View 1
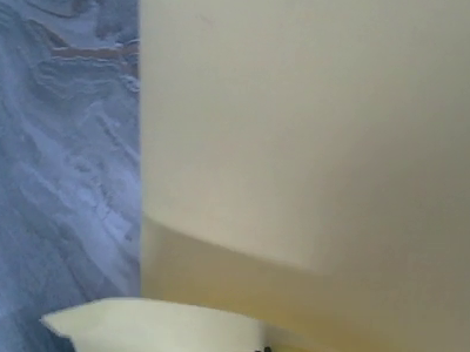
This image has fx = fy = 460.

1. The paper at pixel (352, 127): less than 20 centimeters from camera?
Yes
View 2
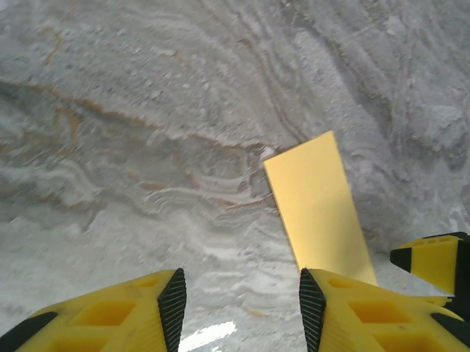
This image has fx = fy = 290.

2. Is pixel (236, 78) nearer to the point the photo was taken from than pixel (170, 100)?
No
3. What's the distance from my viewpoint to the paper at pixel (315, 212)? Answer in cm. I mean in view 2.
25.0
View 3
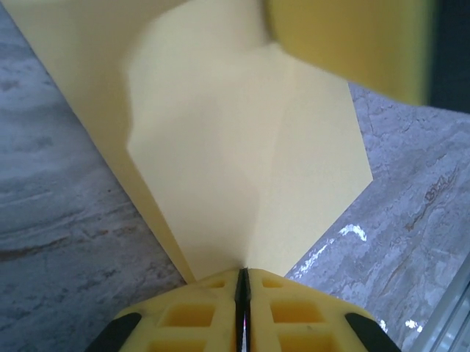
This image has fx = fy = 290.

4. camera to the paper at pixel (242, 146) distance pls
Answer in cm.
9.0
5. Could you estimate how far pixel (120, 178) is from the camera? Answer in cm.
7.0
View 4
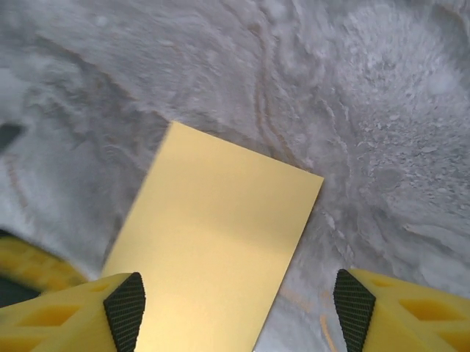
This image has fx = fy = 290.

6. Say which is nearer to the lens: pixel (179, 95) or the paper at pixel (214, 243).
paper at pixel (214, 243)
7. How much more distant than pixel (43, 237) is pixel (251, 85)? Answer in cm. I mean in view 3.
2.8
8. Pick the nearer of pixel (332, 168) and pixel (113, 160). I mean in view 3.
pixel (113, 160)
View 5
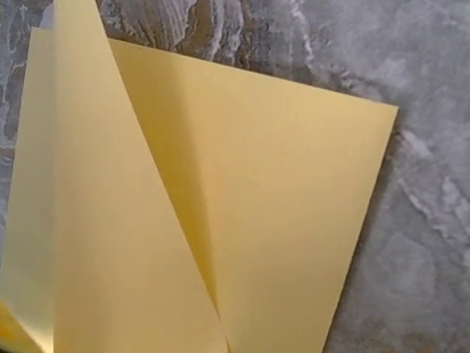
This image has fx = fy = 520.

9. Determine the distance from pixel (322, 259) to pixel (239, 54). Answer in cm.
3.8
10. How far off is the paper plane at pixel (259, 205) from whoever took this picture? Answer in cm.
8.8
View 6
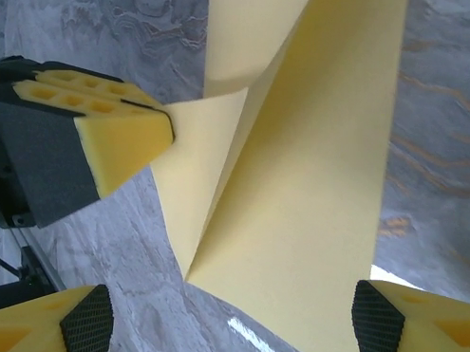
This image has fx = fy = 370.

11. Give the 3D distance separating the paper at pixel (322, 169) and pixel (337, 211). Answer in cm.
1.5
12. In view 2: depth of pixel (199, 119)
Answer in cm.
19.2
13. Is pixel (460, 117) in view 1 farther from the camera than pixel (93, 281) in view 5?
No
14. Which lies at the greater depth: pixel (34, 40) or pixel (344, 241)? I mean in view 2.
pixel (344, 241)
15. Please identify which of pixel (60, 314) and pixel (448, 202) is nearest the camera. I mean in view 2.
pixel (60, 314)
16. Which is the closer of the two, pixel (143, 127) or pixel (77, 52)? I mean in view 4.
pixel (143, 127)
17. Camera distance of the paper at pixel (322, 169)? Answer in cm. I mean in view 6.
13.3
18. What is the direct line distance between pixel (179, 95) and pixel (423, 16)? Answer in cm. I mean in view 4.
15.2
